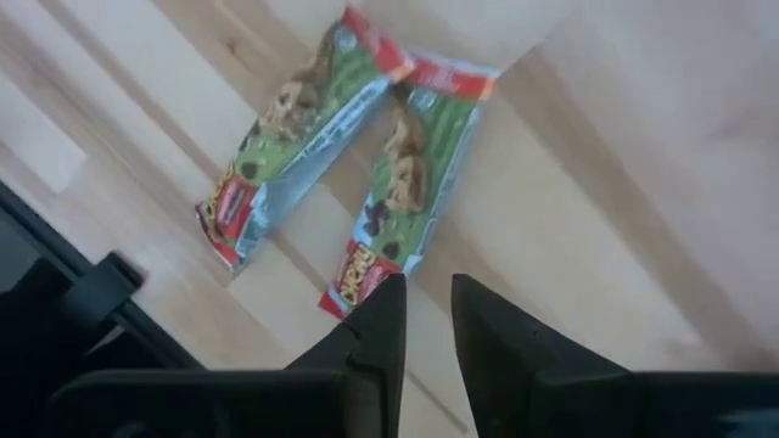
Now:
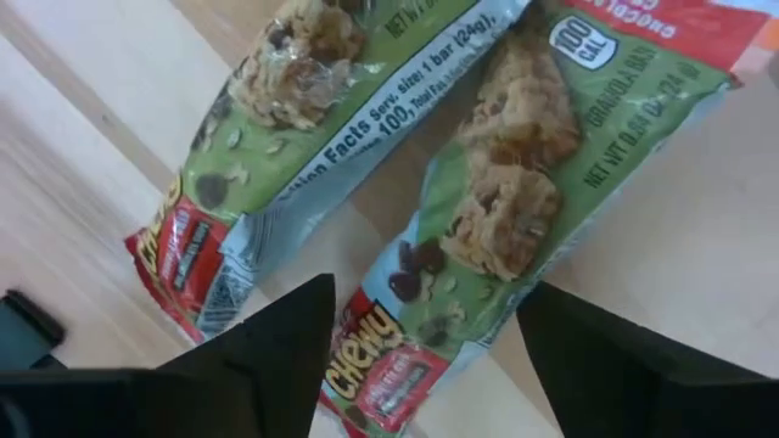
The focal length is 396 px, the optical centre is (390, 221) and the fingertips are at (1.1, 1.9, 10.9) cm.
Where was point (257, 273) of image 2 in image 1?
[268, 218]
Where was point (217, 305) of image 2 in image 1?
[246, 238]
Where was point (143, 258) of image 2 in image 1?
[205, 213]
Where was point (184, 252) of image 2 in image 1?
[231, 205]
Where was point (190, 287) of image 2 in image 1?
[233, 226]
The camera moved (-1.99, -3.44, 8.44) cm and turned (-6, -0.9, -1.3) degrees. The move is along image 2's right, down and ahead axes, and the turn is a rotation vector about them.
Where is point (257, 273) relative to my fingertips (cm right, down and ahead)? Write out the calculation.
Match in image 1: (268, 218)
Lens distortion: small
Corrected for the turn = (268, 218) rotated by (6, 0.9, 1.3) degrees = (275, 174)
Disparity in y = 174 - 273 = -99 px
Pixels from centre = 174 - 221 = -47 px
Depth = (focal length * move down - pixels from centre * move ahead) / disparity = (396 * (-3.44) - (-47) * 8.44) / (-99) = (-1362.24 - (-396.68)) / (-99) = -965.56 / (-99) = 9.8 cm
Right of the camera = (x - centre x) * depth / focal length = (257 - 390) * 9.8 / 396 = -3.3 cm
Down from the camera = (y - centre y) * depth / focal length = (273 - 221) * 9.8 / 396 = 1.3 cm
From the fingertips = (right, down, depth) - fingertips = (-3.3, 1.3, 9.8) - (1.1, 1.9, 10.9) = (-4.4, -0.6, -1.1) cm
Is that point where the fingertips would close? maybe
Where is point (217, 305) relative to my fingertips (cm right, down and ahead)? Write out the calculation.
Match in image 1: (246, 238)
Lens distortion: small
Corrected for the turn = (246, 238) rotated by (6, 0.9, 1.3) degrees = (253, 193)
Disparity in y = 193 - 305 = -112 px
Pixels from centre = 193 - 221 = -28 px
Depth = (focal length * move down - pixels from centre * move ahead) / disparity = (396 * (-3.44) - (-28) * 8.44) / (-112) = (-1362.24 - (-236.32)) / (-112) = -1125.92 / (-112) = 10.1 cm
Right of the camera = (x - centre x) * depth / focal length = (217 - 390) * 10.1 / 396 = -4.4 cm
Down from the camera = (y - centre y) * depth / focal length = (305 - 221) * 10.1 / 396 = 2.1 cm
From the fingertips = (right, down, depth) - fingertips = (-4.4, 2.1, 10.1) - (1.1, 1.9, 10.9) = (-5.5, 0.2, -0.8) cm
Is that point where the fingertips would close? no
